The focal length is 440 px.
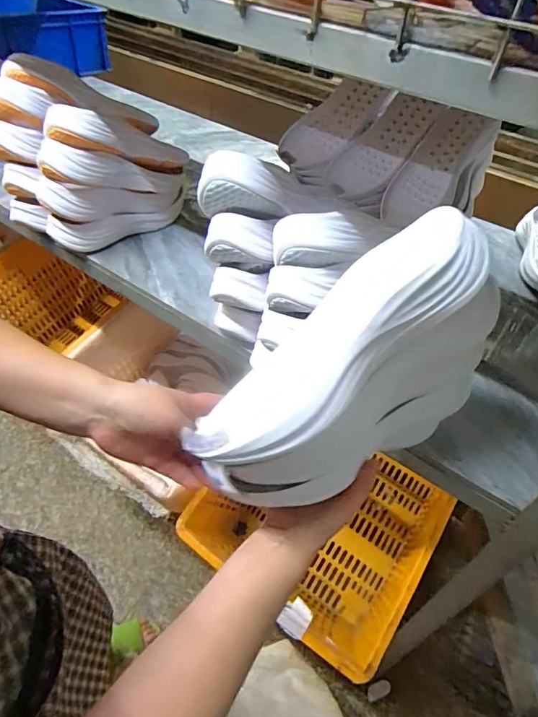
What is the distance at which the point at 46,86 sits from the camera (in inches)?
26.06

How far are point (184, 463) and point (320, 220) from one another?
280mm

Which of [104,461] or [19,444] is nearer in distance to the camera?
[104,461]

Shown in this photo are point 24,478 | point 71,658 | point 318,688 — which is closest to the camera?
point 71,658

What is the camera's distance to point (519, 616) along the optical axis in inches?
36.14

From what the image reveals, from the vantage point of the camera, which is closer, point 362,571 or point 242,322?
point 242,322

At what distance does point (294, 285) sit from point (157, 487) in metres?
0.62

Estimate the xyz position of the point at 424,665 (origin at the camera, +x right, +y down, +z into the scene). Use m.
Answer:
(0.406, 0.794, 1.178)

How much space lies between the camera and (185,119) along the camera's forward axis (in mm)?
1229

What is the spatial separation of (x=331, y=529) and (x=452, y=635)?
1024 millimetres

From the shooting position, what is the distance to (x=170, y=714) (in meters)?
0.30

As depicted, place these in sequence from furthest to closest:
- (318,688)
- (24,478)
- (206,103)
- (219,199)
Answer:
(206,103), (24,478), (318,688), (219,199)

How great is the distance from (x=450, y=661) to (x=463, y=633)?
10.4 centimetres

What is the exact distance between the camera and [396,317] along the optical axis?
32.4cm

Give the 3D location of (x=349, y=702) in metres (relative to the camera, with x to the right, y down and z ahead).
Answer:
(0.201, 0.837, 1.123)

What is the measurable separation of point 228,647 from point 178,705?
0.05 metres

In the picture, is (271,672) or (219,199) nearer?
(219,199)

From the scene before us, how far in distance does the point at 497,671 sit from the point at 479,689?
5.26 inches

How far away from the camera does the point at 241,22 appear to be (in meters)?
0.34

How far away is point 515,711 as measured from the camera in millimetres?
978

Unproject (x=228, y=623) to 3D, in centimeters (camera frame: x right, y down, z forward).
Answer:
(-3.1, 20.4, 35.5)

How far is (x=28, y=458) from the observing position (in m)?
1.50

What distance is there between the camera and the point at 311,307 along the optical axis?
1.512ft
